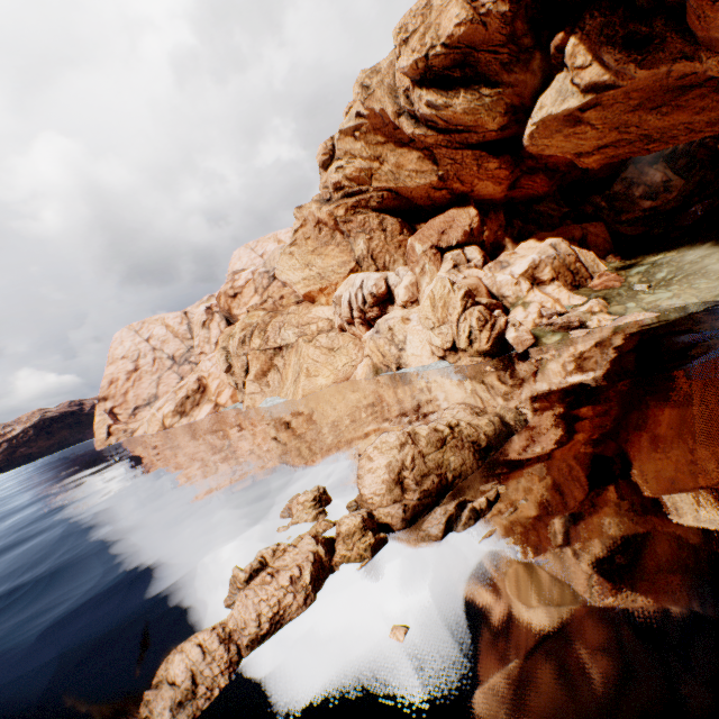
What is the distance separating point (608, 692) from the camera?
5973 millimetres

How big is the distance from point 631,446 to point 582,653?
26.5 feet

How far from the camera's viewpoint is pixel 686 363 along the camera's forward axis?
1717 centimetres

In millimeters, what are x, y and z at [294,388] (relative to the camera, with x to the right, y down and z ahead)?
(-9299, 4124, 51750)

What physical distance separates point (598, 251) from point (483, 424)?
1436 inches

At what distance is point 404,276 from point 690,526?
125ft

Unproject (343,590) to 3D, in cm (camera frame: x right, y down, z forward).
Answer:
(-48, 674, 1050)

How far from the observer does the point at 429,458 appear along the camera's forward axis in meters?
13.7

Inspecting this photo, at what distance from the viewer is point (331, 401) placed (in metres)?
38.9

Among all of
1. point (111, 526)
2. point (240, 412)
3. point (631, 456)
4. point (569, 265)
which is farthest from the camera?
point (240, 412)

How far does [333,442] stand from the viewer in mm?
24578

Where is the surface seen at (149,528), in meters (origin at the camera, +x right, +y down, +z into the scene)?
(-12.15, 9.80, 20.84)

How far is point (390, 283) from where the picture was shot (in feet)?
162

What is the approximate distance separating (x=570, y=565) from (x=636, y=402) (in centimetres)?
990

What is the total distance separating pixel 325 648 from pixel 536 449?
10.2 meters

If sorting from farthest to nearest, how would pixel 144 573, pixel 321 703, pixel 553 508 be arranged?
pixel 144 573 → pixel 553 508 → pixel 321 703

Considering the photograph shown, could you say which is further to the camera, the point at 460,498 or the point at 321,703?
the point at 460,498

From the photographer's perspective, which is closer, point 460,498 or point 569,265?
point 460,498

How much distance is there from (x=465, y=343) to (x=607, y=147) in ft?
66.7

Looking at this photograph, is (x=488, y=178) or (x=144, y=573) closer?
(x=144, y=573)

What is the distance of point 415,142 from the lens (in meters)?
40.3

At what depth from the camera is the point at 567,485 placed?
37.5ft

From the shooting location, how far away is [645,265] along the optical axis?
114 feet
